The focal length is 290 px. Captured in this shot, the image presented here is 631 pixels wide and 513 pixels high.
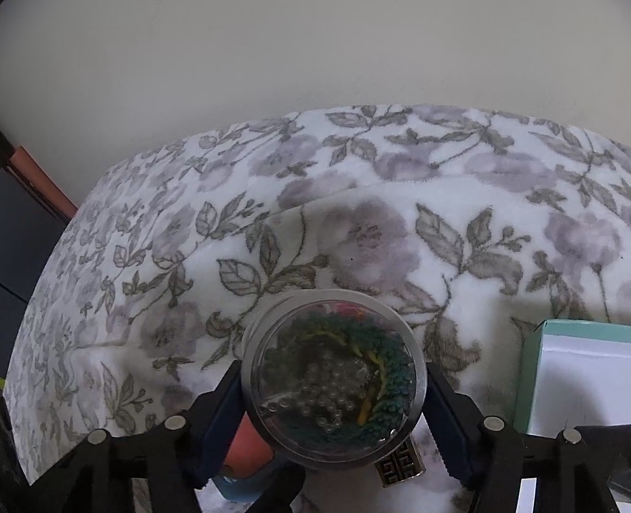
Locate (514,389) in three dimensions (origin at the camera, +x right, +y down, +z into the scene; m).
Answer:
(0.101, 0.065, 0.110)

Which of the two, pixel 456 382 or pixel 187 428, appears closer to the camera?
pixel 187 428

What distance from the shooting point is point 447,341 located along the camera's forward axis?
0.14 metres

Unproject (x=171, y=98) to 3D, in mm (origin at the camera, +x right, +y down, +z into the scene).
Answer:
(-239, -269, 389)

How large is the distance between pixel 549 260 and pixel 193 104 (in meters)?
0.48

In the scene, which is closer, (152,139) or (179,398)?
(179,398)

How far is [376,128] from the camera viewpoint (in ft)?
0.85

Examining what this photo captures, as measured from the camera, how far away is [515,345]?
0.12 m

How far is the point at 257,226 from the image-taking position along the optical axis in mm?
223

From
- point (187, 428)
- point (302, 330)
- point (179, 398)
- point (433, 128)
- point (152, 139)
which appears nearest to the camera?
point (187, 428)

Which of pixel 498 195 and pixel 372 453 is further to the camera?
pixel 498 195

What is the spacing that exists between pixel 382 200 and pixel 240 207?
0.13 metres

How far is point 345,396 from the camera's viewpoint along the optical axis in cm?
9.1

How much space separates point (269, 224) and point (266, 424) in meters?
0.15

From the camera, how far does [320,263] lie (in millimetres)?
192

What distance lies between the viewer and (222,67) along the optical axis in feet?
1.05

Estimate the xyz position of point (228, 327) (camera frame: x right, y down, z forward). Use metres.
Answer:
(-0.060, 0.048, 0.190)

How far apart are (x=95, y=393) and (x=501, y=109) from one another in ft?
1.64

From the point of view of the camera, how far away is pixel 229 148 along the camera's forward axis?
340 mm

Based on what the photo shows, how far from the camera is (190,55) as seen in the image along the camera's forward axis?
1.030 ft

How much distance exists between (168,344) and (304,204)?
153 millimetres

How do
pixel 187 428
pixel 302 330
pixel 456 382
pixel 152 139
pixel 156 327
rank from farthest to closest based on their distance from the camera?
pixel 152 139, pixel 156 327, pixel 456 382, pixel 302 330, pixel 187 428

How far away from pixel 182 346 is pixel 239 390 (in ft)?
0.40
